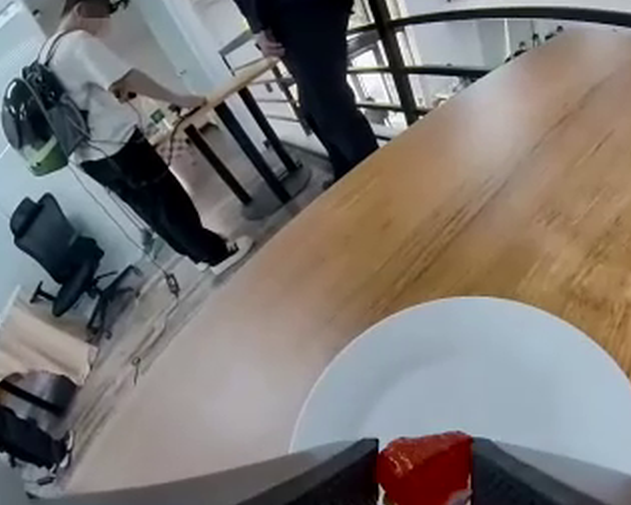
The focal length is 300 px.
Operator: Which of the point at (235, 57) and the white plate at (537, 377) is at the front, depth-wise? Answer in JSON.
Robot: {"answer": "white plate at (537, 377)"}
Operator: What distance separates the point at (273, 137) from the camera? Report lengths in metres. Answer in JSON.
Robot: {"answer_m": 2.070}
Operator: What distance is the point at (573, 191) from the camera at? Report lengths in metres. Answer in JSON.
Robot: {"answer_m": 0.138}
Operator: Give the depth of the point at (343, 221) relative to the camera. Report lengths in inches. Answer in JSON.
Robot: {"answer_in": 9.0}
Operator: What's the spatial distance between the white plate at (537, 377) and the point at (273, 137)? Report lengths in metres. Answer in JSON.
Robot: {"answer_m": 2.170}
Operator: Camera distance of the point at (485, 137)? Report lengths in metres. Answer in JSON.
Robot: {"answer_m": 0.219}
